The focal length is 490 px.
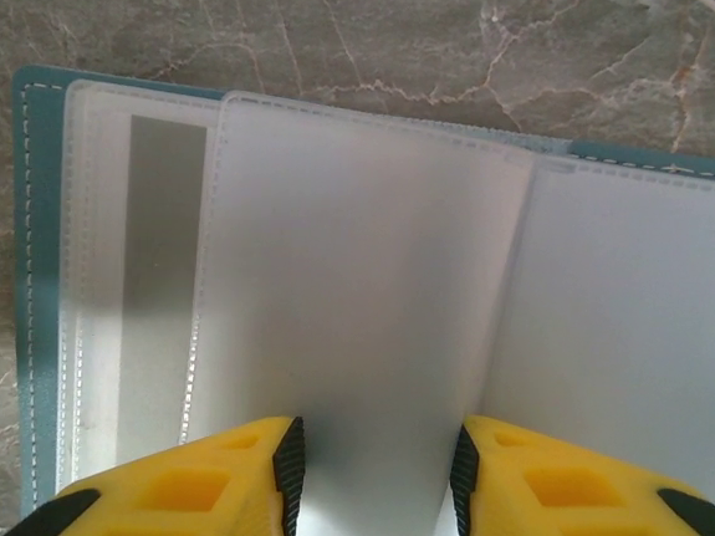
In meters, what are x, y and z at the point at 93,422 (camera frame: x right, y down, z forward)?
(-0.053, 0.031, 0.101)

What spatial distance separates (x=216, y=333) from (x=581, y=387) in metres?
0.067

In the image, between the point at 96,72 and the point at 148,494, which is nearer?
the point at 148,494

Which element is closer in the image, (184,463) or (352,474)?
(184,463)

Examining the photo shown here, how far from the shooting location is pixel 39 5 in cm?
9.6

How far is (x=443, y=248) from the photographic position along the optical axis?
0.265 ft

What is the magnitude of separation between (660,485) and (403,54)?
0.077 metres

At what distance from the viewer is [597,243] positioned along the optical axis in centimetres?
8.0

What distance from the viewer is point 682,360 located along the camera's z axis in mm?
82

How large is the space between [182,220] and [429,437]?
59 millimetres

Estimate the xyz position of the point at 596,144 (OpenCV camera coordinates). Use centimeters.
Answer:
(4.1, -2.1, 8.1)

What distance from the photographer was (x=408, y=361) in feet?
0.282

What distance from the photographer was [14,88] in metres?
0.090

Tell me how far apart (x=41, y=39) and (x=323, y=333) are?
0.081m

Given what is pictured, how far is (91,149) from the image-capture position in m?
0.088

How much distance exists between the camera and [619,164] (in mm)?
79

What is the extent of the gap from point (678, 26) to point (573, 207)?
0.113ft

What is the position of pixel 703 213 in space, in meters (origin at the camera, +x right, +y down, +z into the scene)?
(0.057, -0.009, 0.078)

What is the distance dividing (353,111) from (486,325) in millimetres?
43

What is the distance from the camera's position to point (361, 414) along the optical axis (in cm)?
9.0

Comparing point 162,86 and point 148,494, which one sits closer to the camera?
point 148,494
